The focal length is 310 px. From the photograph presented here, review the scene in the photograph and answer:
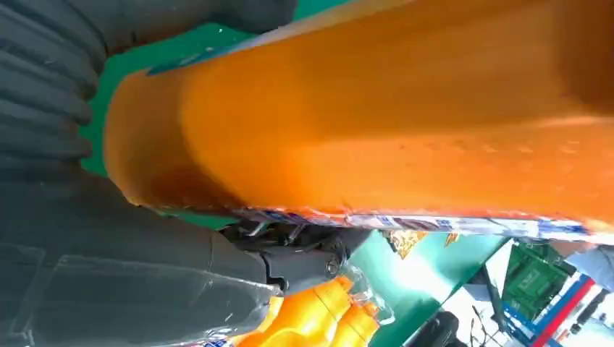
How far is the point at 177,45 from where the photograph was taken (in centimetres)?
19.1

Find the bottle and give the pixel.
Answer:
(399, 123)

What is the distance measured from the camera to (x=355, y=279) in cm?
35.0

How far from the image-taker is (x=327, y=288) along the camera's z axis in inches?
13.30
